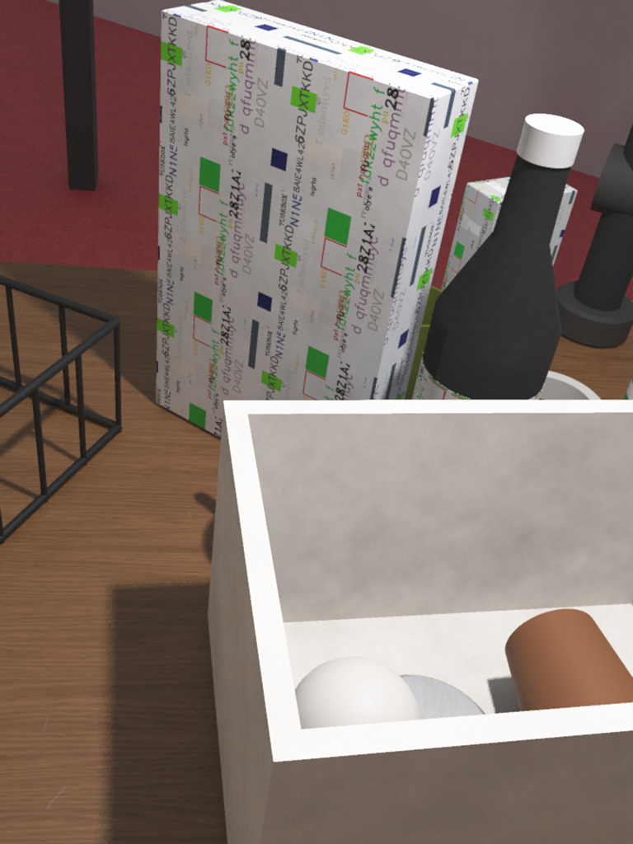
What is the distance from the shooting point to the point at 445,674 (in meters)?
0.530

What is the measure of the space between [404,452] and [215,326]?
217 mm

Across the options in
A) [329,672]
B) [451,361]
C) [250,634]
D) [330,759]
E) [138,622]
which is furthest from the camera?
[138,622]

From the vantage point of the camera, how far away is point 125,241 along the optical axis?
2482 millimetres

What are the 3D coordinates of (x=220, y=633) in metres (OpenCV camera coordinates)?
(-0.052, 0.114, 0.466)

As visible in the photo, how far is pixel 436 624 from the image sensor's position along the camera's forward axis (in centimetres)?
56.0

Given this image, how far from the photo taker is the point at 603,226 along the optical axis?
0.826 m

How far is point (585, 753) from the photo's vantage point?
1.058 ft

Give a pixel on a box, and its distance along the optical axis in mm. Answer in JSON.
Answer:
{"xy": [295, 210], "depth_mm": 540}

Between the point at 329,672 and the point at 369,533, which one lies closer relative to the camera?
the point at 329,672

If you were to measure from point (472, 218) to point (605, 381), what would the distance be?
232mm

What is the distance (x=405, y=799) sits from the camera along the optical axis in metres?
0.322

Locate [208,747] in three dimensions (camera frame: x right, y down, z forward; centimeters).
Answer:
(-6.0, 18.0, 47.9)

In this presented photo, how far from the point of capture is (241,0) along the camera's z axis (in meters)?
3.818

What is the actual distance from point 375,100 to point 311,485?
214 millimetres

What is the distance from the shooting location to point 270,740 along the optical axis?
0.970 feet

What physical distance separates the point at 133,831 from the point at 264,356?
1.029ft

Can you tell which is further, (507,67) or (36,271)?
(507,67)
